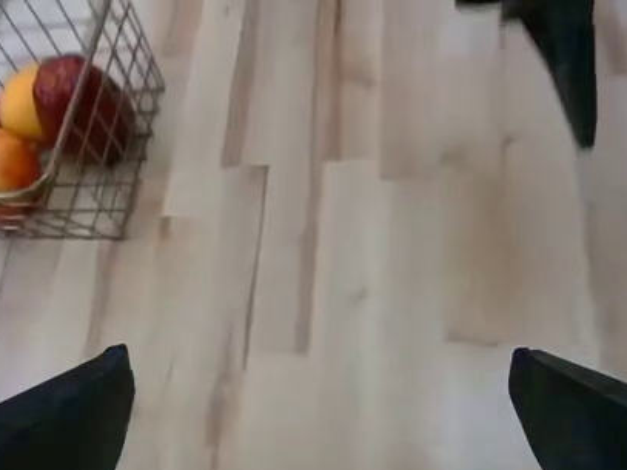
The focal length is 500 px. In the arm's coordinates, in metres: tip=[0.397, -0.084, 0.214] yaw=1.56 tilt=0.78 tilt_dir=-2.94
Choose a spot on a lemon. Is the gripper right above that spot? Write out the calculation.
Lemon: pixel (17, 105)
Where the gripper would land: (371, 454)
Offset right in the picture ≈ -0.268 m
Offset up in the picture ≈ 0.273 m
Picture right, in the arm's axes = (cos(yaw), sin(yaw)) = (cos(1.56), sin(1.56)) = (0.011, 1.000)
Picture up, in the arm's axes = (-sin(yaw), cos(yaw)) = (-1.000, 0.011)
Move = offset right × picture right + offset up × picture up = -0.268 × (0.011, 1.000) + 0.273 × (-1.000, 0.011) = (-0.276, -0.265) m
New position = tip + move = (0.397, -0.084) + (-0.276, -0.265) = (0.121, -0.349) m
Distance to move = √((-0.276)² + (-0.265)²) = 0.383 m
Lined up (within 0.02 m)? 0.383 ≥ 0.02, so no
